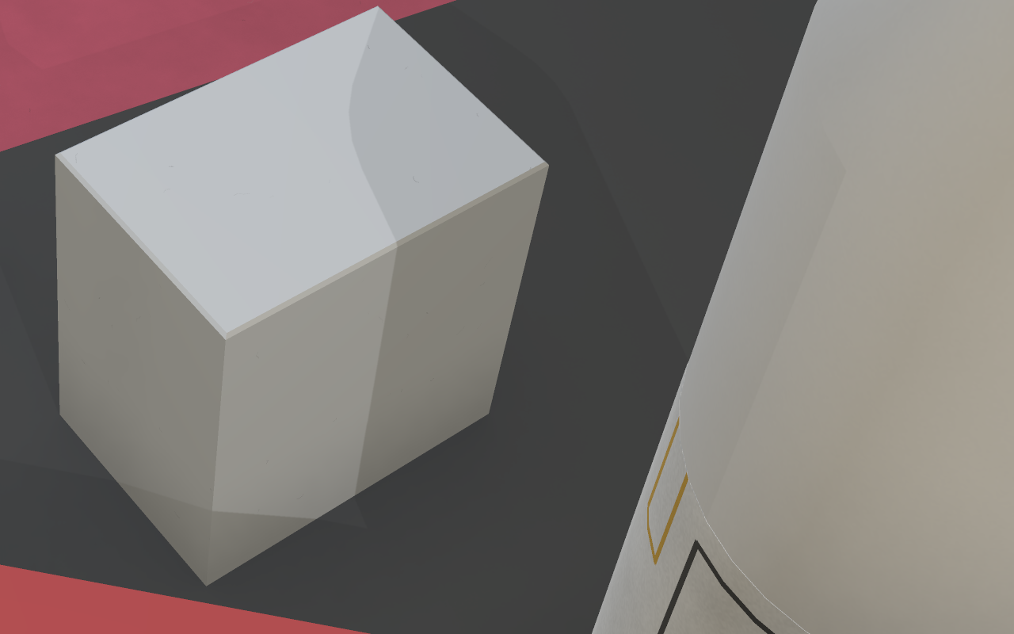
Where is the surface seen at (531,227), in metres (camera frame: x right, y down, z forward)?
(0.006, -0.020, 0.464)

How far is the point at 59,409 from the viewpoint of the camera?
0.497 m

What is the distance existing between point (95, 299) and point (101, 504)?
0.198 feet

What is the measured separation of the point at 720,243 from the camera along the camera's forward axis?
22.38 inches

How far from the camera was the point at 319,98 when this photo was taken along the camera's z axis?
451 millimetres

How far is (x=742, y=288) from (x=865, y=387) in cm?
3.1

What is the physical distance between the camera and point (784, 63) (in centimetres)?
62.0

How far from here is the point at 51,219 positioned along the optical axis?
0.538 meters

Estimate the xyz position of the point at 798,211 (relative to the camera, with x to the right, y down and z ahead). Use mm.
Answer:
(38, -14, 272)

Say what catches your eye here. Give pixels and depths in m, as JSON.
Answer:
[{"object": "box", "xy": [287, 284], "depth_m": 0.416}]

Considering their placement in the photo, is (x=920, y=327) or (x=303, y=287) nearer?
(x=920, y=327)

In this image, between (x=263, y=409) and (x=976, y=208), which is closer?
(x=976, y=208)

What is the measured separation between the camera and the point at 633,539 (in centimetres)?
35.7

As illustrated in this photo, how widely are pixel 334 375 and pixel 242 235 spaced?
42mm

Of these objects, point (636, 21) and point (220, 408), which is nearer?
point (220, 408)

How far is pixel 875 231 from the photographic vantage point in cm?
25.6

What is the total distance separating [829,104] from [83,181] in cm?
20.7

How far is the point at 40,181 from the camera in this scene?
0.545 meters
